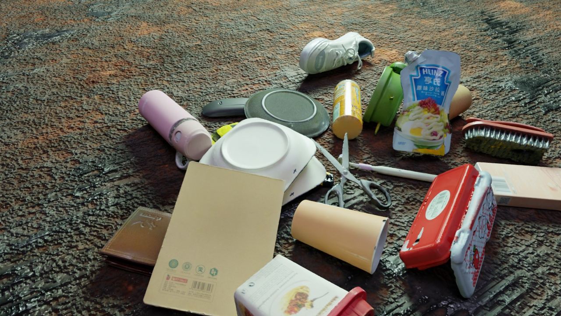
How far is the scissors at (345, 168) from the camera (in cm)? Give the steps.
Opposite edges: (324, 201), (391, 201)
True size parallel to the image plane ≈ 11.1 cm
Size in pixels = 391 − 324 = 67 px
Focal length ≈ 400 px
Depth = focal length × true size ÷ size in pixels = 400 × 11.1 ÷ 67 = 66.3 cm
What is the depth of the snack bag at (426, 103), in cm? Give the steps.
Opposite edges: (432, 49), (419, 153)
True size parallel to the image plane ≈ 19.1 cm
Size in pixels = √((432 − 419)² + (153 − 49)²) = 105 px
Depth = focal length × true size ÷ size in pixels = 400 × 19.1 ÷ 105 = 72.8 cm
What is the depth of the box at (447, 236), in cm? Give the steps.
Opposite edges: (471, 164), (423, 269)
True size parallel to the image plane ≈ 16.7 cm
Size in pixels = √((471 − 423)² + (269 − 164)²) = 115 px
Depth = focal length × true size ÷ size in pixels = 400 × 16.7 ÷ 115 = 58.1 cm
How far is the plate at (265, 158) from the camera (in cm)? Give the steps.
Opposite edges: (199, 162), (315, 148)
True size parallel to the image plane ≈ 19.2 cm
Size in pixels = √((315 − 199)² + (162 − 148)²) = 117 px
Depth = focal length × true size ÷ size in pixels = 400 × 19.2 ÷ 117 = 65.6 cm
